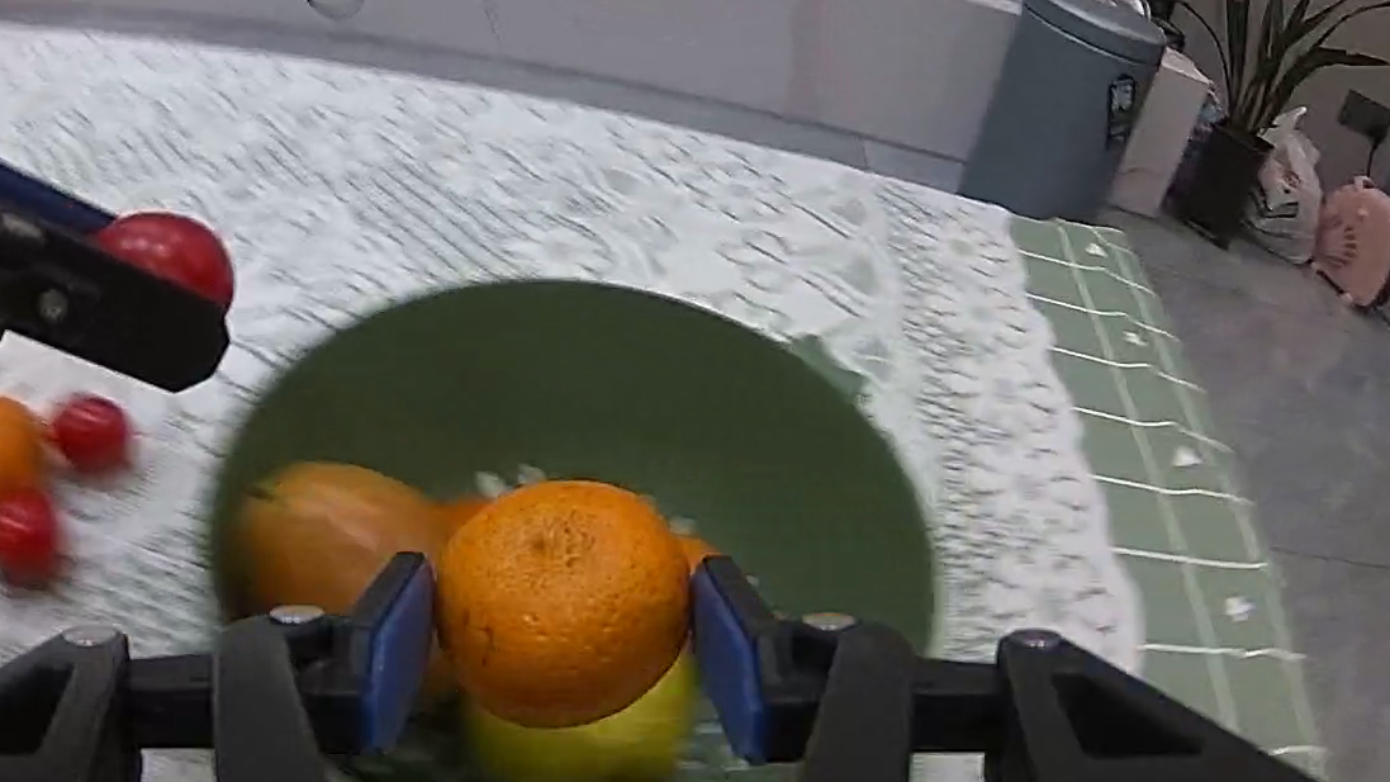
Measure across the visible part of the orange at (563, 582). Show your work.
Actual size ≈ 3.9 cm
Edge pixels: (563, 482), (563, 726)
Size in the image = 726 - 482 = 244 px
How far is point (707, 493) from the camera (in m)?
0.332
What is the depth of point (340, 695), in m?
0.095
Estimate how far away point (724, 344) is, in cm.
31.5
